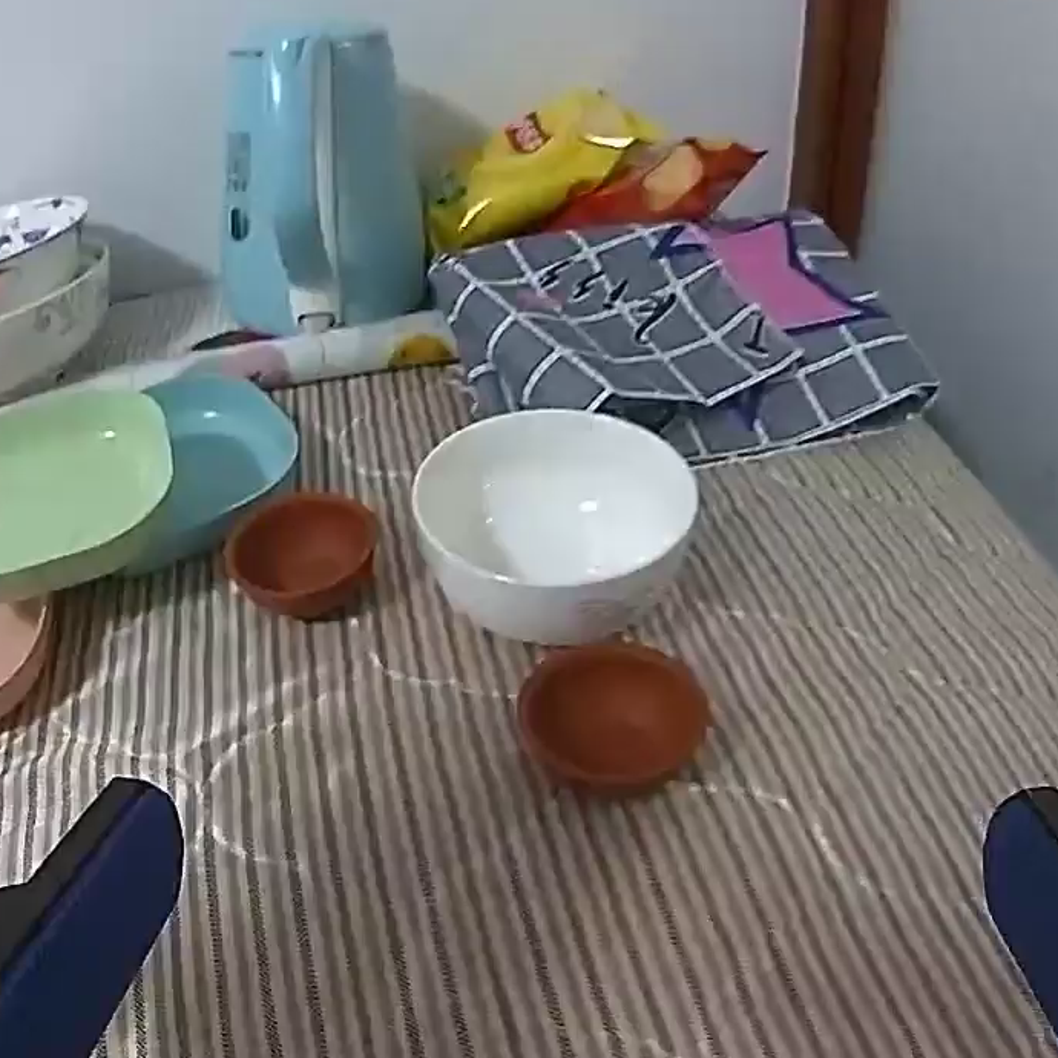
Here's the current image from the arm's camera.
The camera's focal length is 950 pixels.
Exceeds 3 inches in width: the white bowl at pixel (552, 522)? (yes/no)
Yes.
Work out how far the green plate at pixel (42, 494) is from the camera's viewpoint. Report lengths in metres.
About 0.433 metres.
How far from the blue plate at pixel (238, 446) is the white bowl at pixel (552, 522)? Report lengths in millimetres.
About 199 millimetres.
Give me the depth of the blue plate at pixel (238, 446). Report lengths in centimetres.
About 51.5 centimetres.
